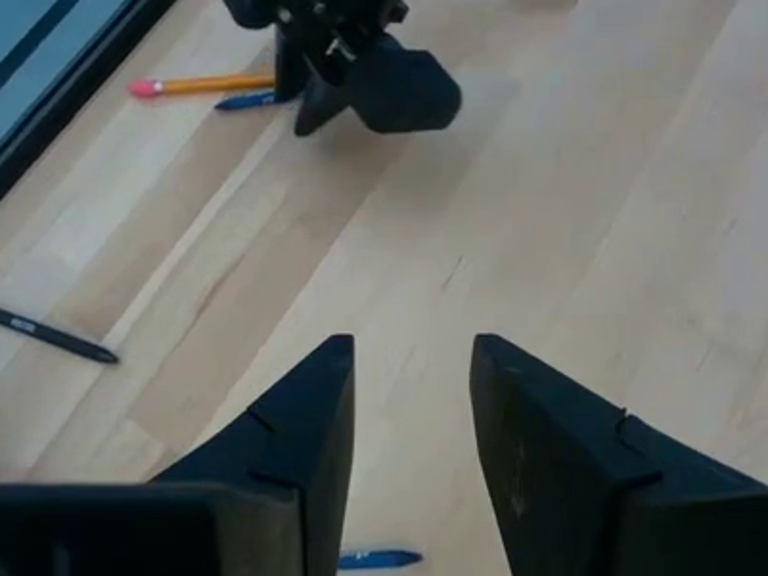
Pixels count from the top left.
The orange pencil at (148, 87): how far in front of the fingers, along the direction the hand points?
39.2cm

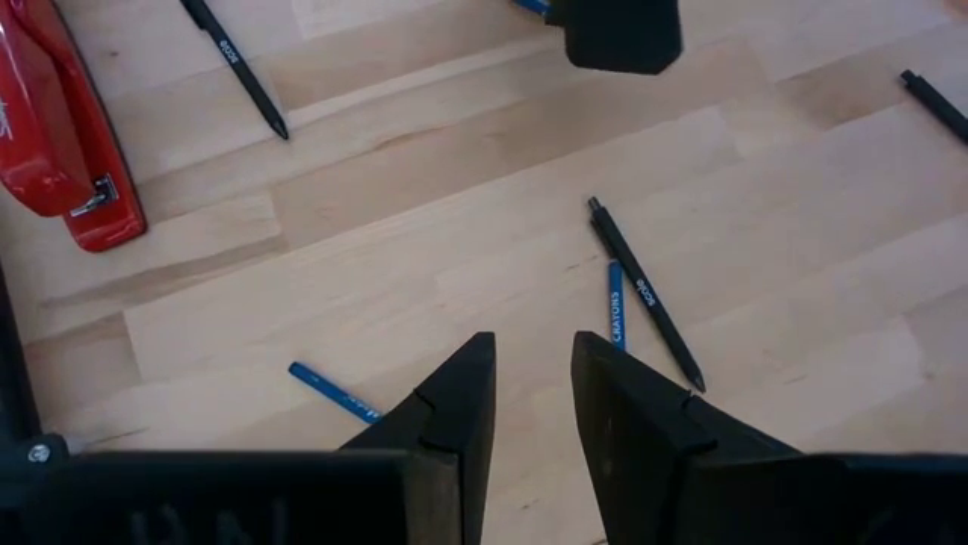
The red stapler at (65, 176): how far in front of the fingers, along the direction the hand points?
16.9cm

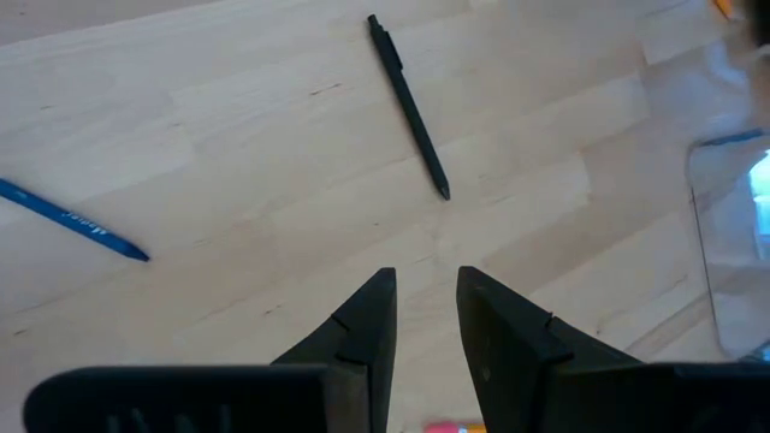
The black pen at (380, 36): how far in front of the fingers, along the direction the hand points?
21.6cm

